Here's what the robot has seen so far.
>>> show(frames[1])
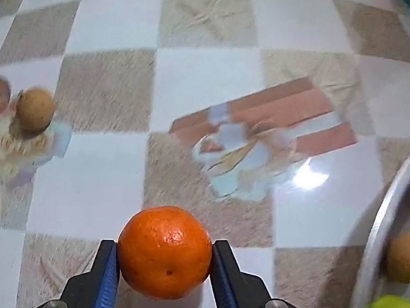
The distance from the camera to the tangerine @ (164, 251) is 10.5 centimetres.
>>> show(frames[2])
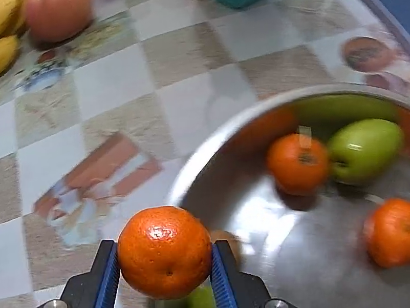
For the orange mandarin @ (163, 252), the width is 3.5 centimetres.
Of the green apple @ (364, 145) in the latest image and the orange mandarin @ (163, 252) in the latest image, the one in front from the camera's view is the orange mandarin.
